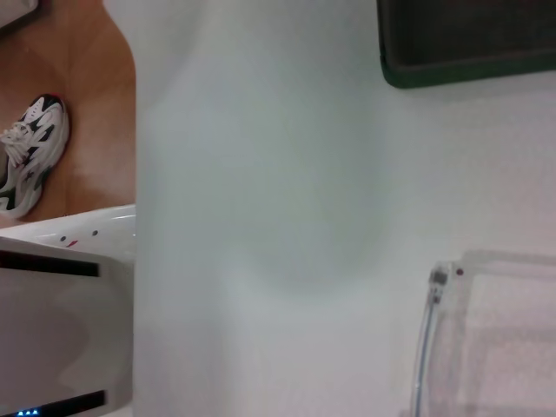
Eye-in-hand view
Please tell me the depth of the spot at <82, 295> as seen from the camera. In centimetres, please. A rough figure will do. Write numbers in words.
Fifty-nine centimetres
Does the spot at <175, 293> sit beyond the 43 centimetres mark from the camera? Write 1 for yes and 0 for no.
0
In this picture, how far from the camera is the spot at <221, 228>, in centimetres? A rough figure will do. Write numbers in words.
Twenty-five centimetres
